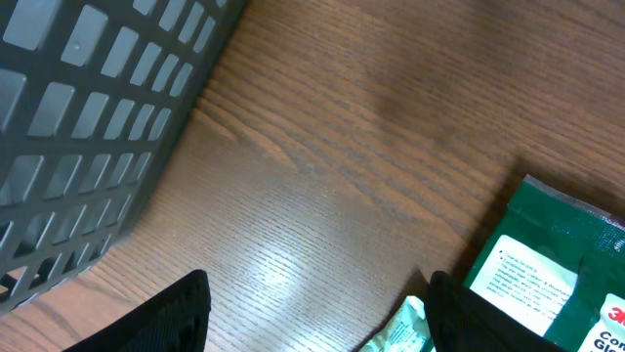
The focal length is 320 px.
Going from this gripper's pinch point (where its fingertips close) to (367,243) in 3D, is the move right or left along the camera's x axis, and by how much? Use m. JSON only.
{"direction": "right", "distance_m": 0.045}

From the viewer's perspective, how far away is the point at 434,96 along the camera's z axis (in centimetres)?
25.5

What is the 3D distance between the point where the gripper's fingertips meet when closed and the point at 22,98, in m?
0.136

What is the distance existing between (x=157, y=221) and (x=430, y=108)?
0.262m

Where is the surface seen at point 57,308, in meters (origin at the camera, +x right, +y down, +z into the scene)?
(-0.259, 0.133, 0.315)

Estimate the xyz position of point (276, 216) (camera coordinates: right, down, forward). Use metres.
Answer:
(-0.033, 0.035, 0.278)

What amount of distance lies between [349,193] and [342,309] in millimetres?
100

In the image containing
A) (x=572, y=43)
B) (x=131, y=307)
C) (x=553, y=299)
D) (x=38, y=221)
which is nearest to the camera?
(x=38, y=221)

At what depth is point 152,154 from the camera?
9.83 inches

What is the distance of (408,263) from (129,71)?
0.238m

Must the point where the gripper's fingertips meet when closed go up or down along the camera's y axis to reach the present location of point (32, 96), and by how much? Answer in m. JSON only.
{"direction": "up", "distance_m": 0.067}

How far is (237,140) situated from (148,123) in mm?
78

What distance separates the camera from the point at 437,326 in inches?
3.40

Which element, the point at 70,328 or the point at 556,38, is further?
the point at 70,328

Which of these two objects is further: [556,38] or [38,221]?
[556,38]

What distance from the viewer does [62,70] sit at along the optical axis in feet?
0.445

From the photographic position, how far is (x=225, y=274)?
0.287 meters

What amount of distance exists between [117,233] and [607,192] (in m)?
0.389

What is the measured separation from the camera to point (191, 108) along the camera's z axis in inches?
11.28

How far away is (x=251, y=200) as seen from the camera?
0.281m

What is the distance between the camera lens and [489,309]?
6.9 cm

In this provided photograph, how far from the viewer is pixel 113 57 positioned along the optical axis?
0.157 meters

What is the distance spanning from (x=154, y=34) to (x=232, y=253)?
0.607 feet

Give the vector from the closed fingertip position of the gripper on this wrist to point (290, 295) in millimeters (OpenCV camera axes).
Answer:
(-20, 71, 183)

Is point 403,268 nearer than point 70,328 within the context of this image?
Yes

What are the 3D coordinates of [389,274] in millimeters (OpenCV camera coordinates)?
(62, 82, 264)

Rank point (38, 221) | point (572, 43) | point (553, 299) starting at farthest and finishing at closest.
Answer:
point (572, 43), point (553, 299), point (38, 221)
